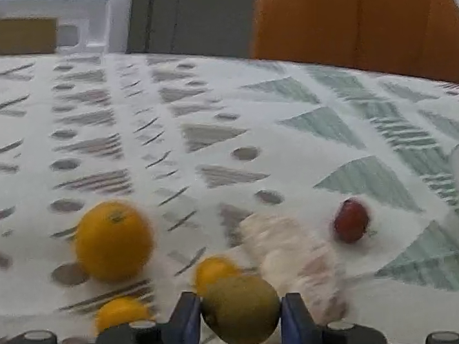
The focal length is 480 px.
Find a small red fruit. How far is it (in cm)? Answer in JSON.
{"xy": [350, 224], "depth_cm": 27.4}
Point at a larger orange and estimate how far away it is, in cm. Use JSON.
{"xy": [113, 242], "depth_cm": 21.4}
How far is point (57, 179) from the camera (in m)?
0.28
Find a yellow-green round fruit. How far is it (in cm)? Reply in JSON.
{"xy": [239, 306], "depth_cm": 13.6}
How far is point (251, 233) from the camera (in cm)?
26.2
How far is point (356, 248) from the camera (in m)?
0.28
